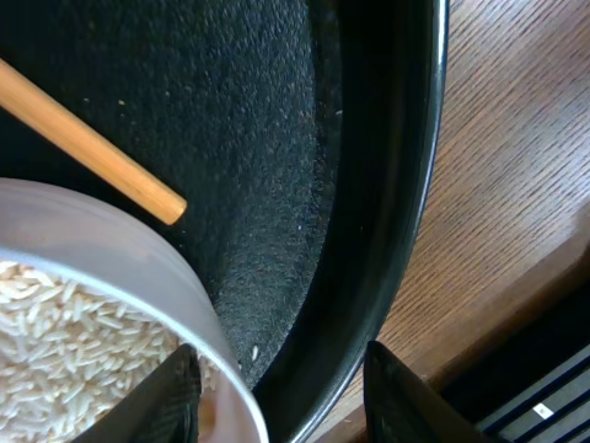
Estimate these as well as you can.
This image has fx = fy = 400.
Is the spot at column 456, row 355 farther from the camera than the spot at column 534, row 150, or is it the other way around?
spot at column 456, row 355

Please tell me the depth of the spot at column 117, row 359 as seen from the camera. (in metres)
0.106

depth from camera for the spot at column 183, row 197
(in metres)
0.109

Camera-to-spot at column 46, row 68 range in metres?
0.089

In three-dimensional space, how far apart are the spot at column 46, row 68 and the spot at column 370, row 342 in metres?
0.097

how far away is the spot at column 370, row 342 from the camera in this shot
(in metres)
0.092

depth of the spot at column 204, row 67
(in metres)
0.095

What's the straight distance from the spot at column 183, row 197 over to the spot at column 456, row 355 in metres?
0.129

